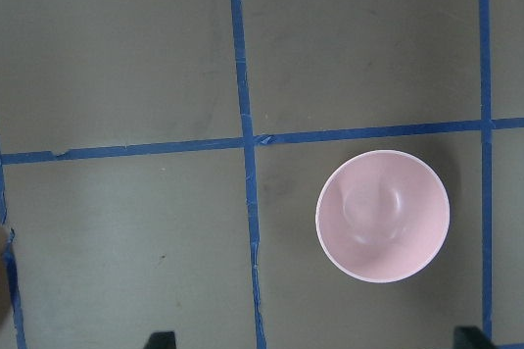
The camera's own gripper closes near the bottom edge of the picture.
Is the bowl near x=383, y=217 right of the gripper or left of it?
Answer:
right
Along the direction of approach, how far does the bowl near x=383, y=217 lie ahead of the tips?
Answer:
28.7 cm
